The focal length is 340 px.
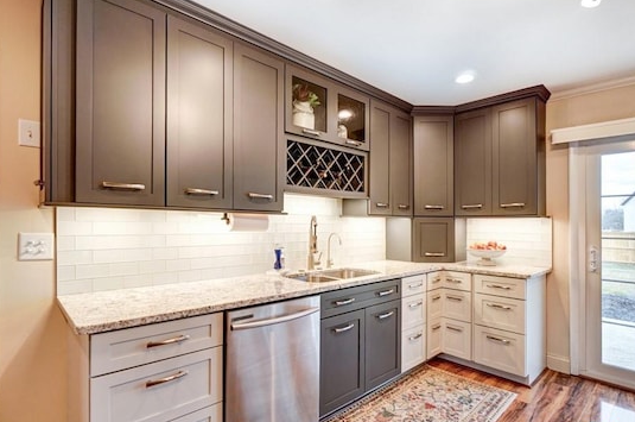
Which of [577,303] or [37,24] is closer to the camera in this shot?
[37,24]

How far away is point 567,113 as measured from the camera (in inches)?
120

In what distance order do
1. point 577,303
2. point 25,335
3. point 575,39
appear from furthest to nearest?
point 577,303 > point 575,39 > point 25,335

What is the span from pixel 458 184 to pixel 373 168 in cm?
99

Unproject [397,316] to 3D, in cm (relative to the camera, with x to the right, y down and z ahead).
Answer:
(63, 84, 267)

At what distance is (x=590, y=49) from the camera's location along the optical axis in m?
2.35

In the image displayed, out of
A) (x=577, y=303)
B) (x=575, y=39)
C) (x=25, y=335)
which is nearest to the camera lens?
(x=25, y=335)

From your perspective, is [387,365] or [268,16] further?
[387,365]

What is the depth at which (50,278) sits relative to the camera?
1.74m

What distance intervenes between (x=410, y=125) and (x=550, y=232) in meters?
1.61

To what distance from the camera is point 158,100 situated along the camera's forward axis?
1.76 metres

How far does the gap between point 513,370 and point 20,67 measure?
3.76 metres

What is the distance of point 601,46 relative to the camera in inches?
91.1

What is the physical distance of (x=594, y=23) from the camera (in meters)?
2.04

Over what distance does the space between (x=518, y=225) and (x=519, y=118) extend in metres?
0.99

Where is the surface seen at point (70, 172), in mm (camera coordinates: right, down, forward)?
(-1087, -164, 1515)

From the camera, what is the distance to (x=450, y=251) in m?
3.39

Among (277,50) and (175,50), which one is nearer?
(175,50)

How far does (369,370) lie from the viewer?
7.93 feet

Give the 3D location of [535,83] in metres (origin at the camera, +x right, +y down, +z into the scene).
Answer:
(1.81, -1.04, 2.91)

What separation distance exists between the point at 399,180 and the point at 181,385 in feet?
8.22

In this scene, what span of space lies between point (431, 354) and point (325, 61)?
260cm

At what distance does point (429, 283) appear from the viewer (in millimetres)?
3017
